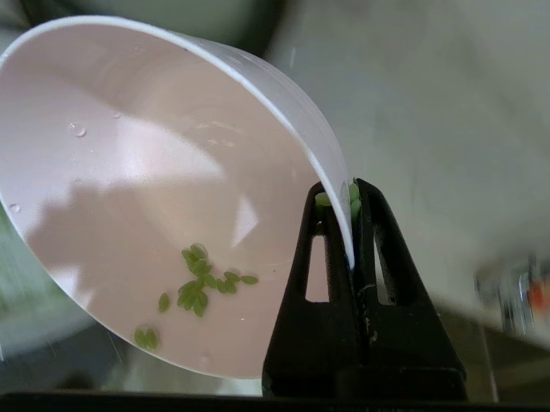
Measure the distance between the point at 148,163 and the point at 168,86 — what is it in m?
0.043

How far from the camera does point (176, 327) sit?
7.04 inches

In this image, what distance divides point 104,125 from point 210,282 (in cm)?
9.0

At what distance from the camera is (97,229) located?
179 millimetres

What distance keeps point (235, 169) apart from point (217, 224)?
0.033 metres

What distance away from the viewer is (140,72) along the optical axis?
147mm

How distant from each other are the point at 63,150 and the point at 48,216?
0.094 feet

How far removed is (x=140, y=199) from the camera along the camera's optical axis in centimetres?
18.9

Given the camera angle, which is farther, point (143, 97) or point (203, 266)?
point (203, 266)

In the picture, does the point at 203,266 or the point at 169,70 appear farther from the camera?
the point at 203,266

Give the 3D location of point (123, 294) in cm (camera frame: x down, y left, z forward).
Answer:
(4.2, 7.0, 17.8)

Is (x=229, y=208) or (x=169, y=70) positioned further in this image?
(x=229, y=208)

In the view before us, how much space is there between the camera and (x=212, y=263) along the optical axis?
0.200 metres

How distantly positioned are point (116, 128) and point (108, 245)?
55 millimetres

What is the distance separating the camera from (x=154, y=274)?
190mm

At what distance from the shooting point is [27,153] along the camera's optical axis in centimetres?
15.2

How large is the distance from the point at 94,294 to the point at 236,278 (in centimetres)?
6.4

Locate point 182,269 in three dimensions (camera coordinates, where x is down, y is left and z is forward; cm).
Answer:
(3.3, 4.8, 19.7)

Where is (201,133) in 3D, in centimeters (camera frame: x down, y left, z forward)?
(-3.4, 3.3, 17.3)

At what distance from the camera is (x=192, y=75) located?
151 mm

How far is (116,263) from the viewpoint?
0.182 metres
